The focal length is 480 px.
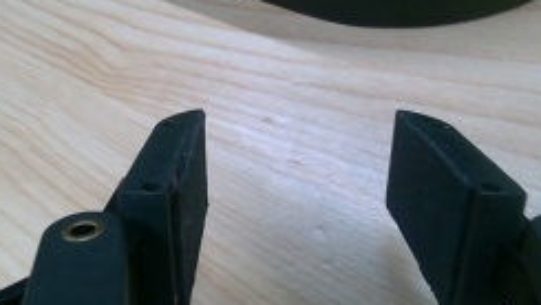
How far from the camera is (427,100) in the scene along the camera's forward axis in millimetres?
137

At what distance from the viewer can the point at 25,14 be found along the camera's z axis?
18.9cm

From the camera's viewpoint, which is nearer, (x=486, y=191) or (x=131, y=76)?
(x=486, y=191)

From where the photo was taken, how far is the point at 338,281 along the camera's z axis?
0.381 feet

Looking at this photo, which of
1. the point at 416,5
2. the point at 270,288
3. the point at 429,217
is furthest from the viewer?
the point at 416,5

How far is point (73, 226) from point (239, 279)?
0.194 feet

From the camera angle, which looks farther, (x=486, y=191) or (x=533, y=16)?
(x=533, y=16)

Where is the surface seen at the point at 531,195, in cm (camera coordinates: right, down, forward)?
(6.4, 1.0, 11.9)

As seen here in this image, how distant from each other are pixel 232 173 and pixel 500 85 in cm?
7.9

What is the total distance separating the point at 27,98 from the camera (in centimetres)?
16.4

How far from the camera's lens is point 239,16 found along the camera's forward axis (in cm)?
16.7

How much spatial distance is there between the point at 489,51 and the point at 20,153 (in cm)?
14.9

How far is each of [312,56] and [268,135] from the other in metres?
0.032

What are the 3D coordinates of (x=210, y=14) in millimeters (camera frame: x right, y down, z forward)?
(-22, -50, 170)

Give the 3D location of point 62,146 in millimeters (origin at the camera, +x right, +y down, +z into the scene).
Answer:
(-66, -2, 151)

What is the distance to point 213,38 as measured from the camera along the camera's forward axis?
0.164m

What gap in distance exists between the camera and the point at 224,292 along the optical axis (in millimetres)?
119

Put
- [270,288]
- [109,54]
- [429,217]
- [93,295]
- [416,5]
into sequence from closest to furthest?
[93,295], [429,217], [270,288], [416,5], [109,54]

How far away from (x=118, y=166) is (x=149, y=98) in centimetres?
2.6

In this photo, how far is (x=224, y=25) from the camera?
6.54 inches

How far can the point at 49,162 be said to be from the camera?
14.9cm

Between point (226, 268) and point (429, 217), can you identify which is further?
point (226, 268)

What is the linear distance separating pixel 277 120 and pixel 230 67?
27 mm
